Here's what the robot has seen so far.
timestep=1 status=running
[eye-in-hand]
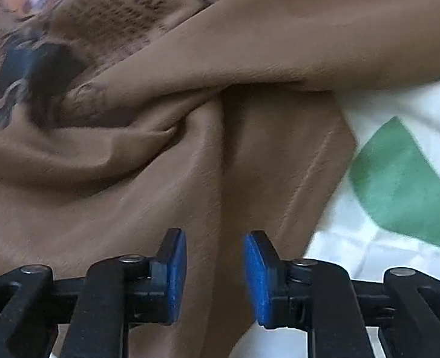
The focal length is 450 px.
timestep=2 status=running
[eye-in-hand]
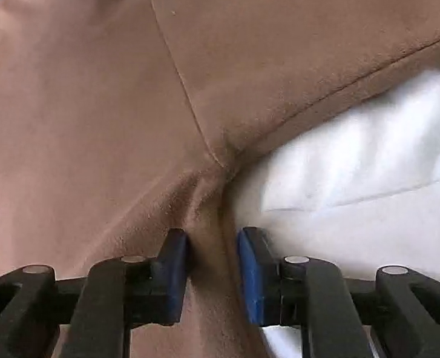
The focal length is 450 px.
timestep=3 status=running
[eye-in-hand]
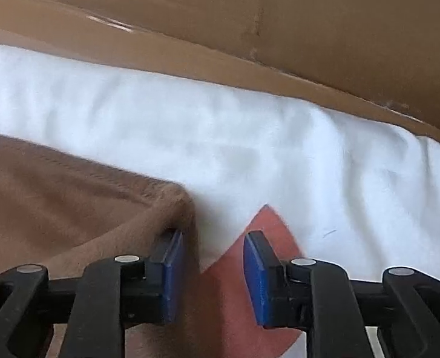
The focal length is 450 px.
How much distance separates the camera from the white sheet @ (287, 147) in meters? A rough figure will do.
0.20m
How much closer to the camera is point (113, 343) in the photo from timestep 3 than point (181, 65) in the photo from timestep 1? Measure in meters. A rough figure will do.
0.14m
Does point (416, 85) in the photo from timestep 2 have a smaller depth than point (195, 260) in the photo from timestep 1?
Yes
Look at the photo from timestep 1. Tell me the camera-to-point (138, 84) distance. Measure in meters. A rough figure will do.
0.21m
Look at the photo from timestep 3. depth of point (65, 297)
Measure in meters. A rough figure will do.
0.08m
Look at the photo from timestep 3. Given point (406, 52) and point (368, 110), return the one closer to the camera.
Point (406, 52)
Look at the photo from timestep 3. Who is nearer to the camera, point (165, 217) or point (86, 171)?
Point (165, 217)
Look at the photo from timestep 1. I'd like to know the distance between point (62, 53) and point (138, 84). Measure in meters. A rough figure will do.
0.06m
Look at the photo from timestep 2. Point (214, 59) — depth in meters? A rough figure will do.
0.17m
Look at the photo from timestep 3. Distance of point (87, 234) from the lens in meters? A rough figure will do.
0.18m
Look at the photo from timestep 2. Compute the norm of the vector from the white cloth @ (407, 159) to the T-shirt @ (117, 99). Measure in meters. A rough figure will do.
0.13m
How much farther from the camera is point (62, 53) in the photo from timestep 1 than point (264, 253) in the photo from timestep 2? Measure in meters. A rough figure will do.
0.13m
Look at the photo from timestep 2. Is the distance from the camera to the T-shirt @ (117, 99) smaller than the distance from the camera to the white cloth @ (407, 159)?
No
